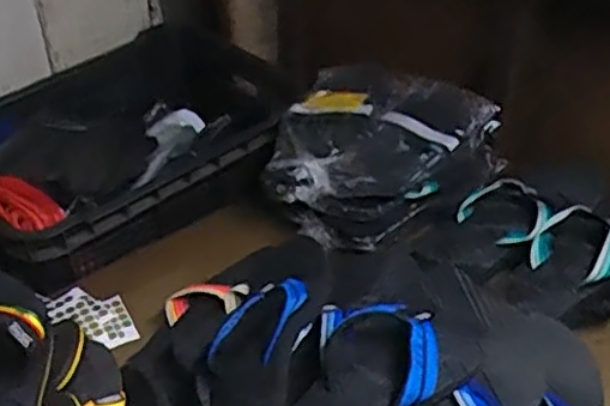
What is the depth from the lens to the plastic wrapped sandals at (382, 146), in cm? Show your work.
Edges: (264, 167), (503, 165)
Physical size across the line of sight: about 33.0 cm
Size in the image = sqrt((503 - 264)^2 + (167 - 165)^2) = 239 px
Focal length: about 740 px
Depth = focal length * physical size / size in the image = 740 * 33.0 / 239 = 102.2 cm
